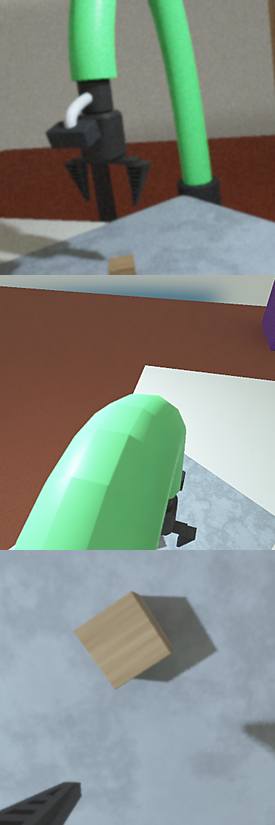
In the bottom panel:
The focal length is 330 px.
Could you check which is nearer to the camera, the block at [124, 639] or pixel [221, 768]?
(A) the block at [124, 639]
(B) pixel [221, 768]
A
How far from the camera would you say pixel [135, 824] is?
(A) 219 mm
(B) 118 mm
A
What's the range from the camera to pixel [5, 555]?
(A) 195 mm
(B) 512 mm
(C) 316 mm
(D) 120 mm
A
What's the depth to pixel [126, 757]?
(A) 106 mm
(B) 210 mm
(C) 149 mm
B
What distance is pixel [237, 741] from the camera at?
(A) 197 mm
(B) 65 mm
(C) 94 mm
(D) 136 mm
A
